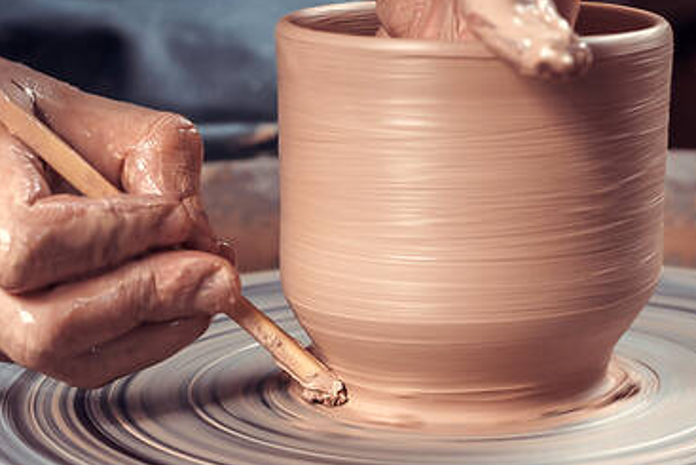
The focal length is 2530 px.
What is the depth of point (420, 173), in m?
0.633
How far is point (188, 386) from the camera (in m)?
0.699
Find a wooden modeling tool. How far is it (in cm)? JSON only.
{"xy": [97, 185], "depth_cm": 65.2}
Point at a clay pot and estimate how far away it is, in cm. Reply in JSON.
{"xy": [467, 211], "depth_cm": 63.3}
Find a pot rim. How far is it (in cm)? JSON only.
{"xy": [463, 50], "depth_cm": 61.8}
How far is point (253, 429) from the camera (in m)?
0.662
